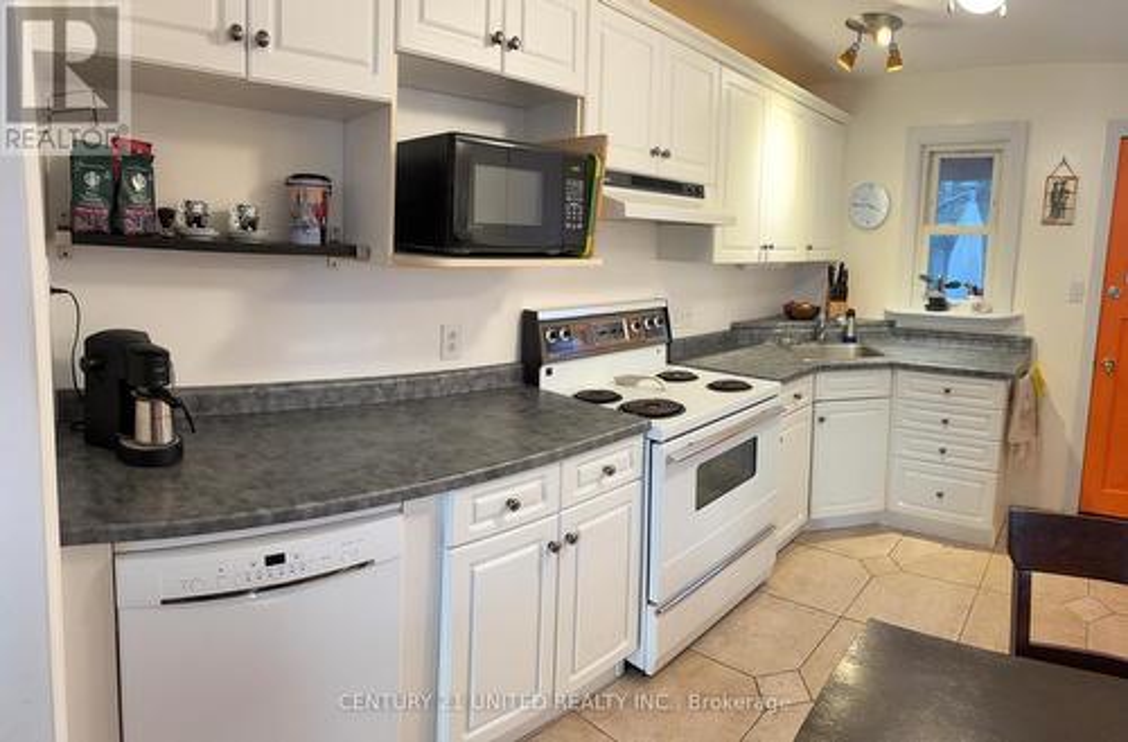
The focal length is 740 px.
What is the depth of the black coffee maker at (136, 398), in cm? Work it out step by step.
Edge pixels: (134, 329), (134, 465)
Physical span ≈ 28.9 cm
Span in the image = 465 - 329 = 136 px
Depth = focal length · physical span / span in the image = 740 · 28.9 / 136 = 157.2 cm
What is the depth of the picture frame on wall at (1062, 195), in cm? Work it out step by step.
Edge pixels: (1063, 156), (1057, 225)
Physical span ≈ 37.2 cm
Span in the image = √((1063 - 1057)² + (225 - 156)²) = 69 px
Depth = focal length · physical span / span in the image = 740 · 37.2 / 69 = 399.0 cm
